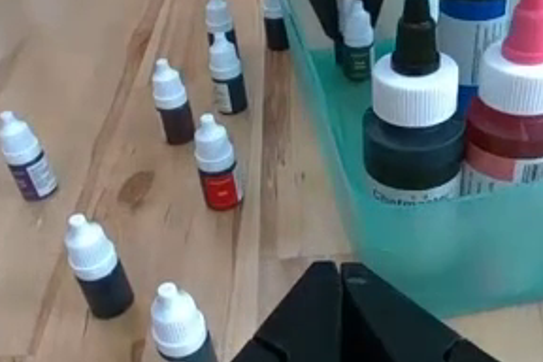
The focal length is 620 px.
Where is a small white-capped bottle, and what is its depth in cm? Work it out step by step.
Location: (34, 178)
Edge pixels: (4, 111), (43, 197)
Size in the image = √((43 - 4)² + (197 - 111)²) = 94 px
Physical size ≈ 4.7 cm
Distance from the camera = focal length · physical size / size in the image = 620 · 4.7 / 94 = 31.0 cm
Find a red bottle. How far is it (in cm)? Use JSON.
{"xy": [521, 114], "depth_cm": 19.8}
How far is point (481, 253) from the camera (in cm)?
20.9
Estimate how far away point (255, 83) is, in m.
0.393
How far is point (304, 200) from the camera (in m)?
0.297
